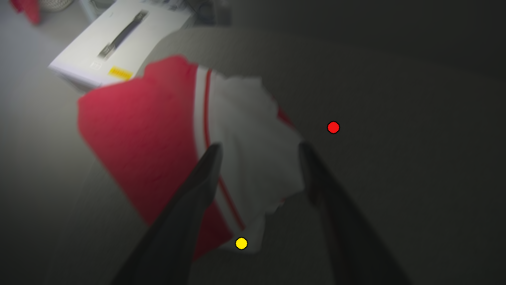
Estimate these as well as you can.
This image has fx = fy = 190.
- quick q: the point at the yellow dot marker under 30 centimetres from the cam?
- yes
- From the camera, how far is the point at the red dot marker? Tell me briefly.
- Depth: 23.2 centimetres.
